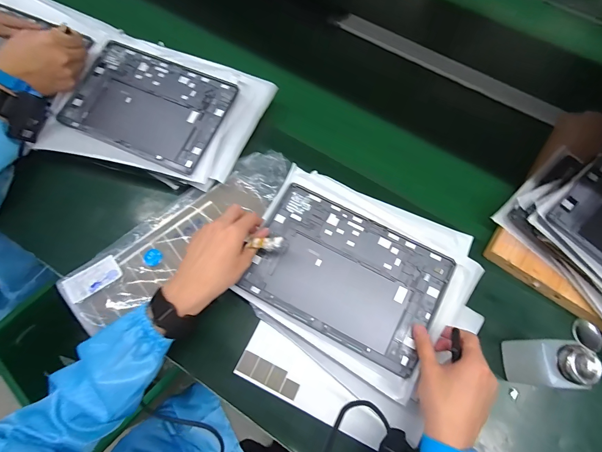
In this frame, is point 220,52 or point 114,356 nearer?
point 114,356

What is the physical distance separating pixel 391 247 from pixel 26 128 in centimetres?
57.6

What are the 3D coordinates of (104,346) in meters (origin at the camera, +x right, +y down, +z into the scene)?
(-0.212, 0.131, 0.341)

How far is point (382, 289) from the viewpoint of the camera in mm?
418

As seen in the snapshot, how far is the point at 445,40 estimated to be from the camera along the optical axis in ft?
3.29

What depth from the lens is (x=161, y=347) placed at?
0.35 meters

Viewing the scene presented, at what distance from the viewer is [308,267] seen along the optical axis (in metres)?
0.43

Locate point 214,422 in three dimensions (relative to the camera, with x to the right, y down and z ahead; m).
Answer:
(-0.137, 0.311, 0.488)

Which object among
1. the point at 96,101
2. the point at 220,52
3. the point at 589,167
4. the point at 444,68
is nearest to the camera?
the point at 589,167

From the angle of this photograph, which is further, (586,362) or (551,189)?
(551,189)

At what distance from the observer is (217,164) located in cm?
49.4

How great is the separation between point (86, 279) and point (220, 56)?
79.2cm

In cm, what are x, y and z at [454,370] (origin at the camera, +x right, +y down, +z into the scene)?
(16.8, 15.8, 33.3)

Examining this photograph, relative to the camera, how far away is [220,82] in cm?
52.4

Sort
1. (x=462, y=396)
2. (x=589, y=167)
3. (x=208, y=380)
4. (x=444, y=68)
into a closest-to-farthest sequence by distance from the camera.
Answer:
1. (x=462, y=396)
2. (x=208, y=380)
3. (x=589, y=167)
4. (x=444, y=68)

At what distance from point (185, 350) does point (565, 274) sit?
524mm

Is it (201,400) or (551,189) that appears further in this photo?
(201,400)

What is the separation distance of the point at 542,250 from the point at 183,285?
19.07 inches

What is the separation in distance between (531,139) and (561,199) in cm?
32.3

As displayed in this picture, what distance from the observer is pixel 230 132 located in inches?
20.04

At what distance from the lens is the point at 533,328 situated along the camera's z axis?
43.8cm

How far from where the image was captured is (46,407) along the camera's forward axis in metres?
0.33

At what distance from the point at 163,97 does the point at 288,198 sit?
0.28 m
